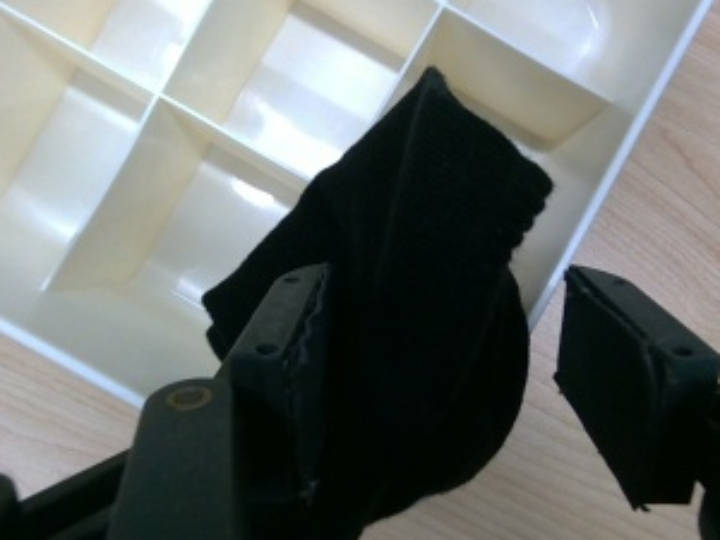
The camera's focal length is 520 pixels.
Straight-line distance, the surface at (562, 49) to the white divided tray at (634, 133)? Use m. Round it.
They're about 0.09 m apart.
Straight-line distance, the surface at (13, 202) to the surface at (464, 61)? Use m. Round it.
They're about 0.17 m apart.
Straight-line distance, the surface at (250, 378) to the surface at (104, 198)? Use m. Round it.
They're about 0.11 m apart.
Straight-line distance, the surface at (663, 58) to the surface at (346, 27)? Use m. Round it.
They're about 0.12 m apart.
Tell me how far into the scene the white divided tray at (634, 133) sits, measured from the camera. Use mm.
Looks like 118 mm.
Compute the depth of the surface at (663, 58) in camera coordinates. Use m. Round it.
Somewhere near 0.12 m.
